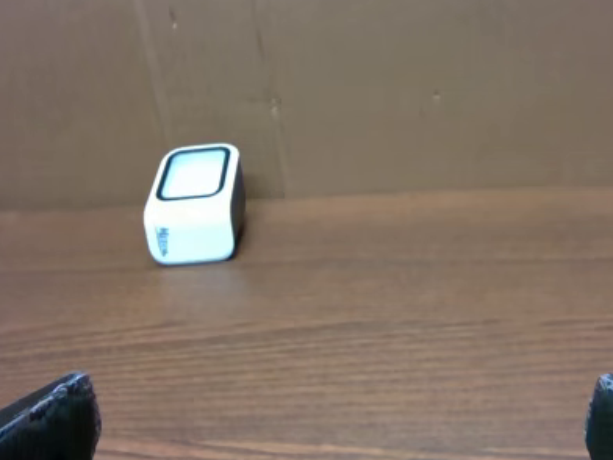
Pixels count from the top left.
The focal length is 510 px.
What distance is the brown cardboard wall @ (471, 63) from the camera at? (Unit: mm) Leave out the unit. 544
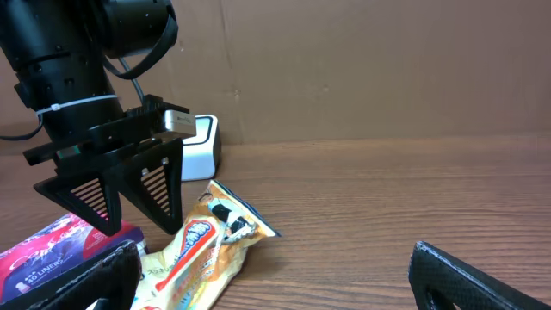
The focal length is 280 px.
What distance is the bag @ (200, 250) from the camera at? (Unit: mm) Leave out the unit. 289
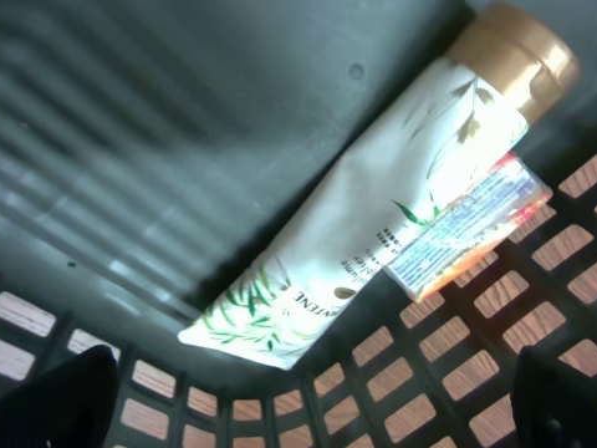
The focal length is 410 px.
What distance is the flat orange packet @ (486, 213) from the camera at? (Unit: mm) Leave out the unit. 178
